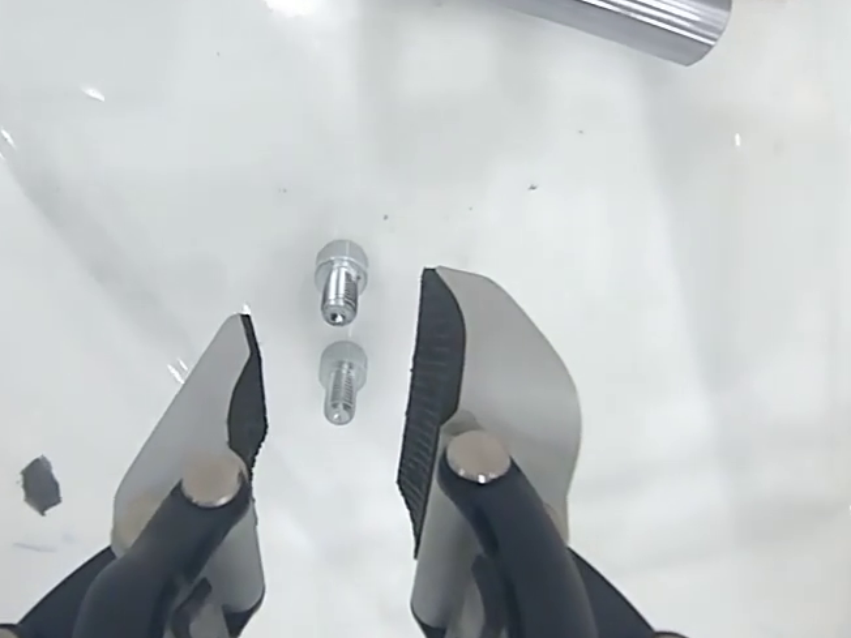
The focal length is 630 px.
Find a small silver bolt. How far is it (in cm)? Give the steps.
Pixel: (343, 268)
Opposite edges: (341, 239), (341, 326)
Span in the image = 326 - 239 = 87 px
True span: about 2.1 cm
Depth = focal length * true span / span in the image = 630 * 2.1 / 87 = 15.2 cm
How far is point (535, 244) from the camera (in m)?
0.15
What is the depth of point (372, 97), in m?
0.13
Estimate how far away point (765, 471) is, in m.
0.19
